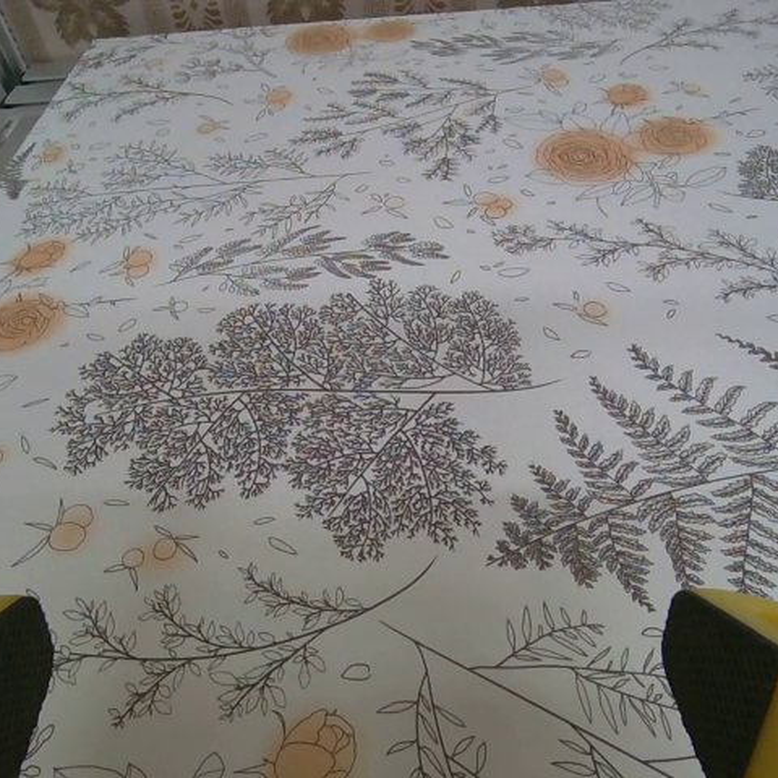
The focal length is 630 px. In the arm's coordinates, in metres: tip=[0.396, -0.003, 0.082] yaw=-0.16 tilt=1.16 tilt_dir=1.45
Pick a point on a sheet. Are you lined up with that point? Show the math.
Sheet: at (357, 360)
Going straight down, the gripper lands at: (380, 727)
Gap right in the picture ≈ -0.003 m
Gap up in the picture ≈ 0.111 m
Picture right, in the arm's axes = (cos(yaw), sin(yaw)) = (cos(-0.16), sin(-0.16)) = (0.987, -0.159)
Picture up, in the arm's axes = (-sin(yaw), cos(yaw)) = (0.159, 0.987)
Move = gap right × picture right + gap up × picture up = -0.003 × (0.987, -0.159) + 0.111 × (0.159, 0.987) = (0.015, 0.110) m
New position = tip + move = (0.396, -0.003) + (0.015, 0.110) = (0.411, 0.107) m
Distance to move = √(0.015² + 0.110²) = 0.111 m
Lined up (within 0.02 m)? 0.111 ≥ 0.02, so no
